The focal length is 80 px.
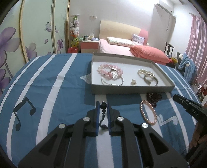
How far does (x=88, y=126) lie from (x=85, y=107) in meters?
0.109

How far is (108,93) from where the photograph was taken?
0.201m

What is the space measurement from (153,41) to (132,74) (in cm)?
277.0

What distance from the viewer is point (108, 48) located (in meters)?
1.423

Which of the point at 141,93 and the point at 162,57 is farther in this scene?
the point at 162,57

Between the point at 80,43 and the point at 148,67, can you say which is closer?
the point at 148,67

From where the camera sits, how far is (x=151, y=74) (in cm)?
29.7

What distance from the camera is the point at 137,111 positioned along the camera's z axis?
0.581ft

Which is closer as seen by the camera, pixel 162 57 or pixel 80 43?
pixel 162 57

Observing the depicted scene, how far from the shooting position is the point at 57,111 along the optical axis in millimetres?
151

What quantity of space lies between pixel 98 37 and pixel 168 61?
183.7 cm

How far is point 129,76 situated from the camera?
279 mm

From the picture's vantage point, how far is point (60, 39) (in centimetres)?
138.8

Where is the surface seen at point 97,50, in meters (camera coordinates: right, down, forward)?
(-0.144, -0.835, 1.849)

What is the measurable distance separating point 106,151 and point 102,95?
0.134 metres

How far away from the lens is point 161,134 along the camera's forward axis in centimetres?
12.6

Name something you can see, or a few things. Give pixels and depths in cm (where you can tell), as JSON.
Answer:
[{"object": "silver bangle", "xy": [112, 80]}, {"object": "black bead bracelet", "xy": [102, 117]}, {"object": "chair", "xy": [169, 47]}, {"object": "tray", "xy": [129, 89], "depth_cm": 19.7}, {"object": "blue striped cloth", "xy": [51, 84], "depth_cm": 20.9}, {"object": "metal cuff", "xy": [150, 80], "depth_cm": 28.1}]

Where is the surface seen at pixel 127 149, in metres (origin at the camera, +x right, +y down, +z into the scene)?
(0.016, 0.044, 0.038)
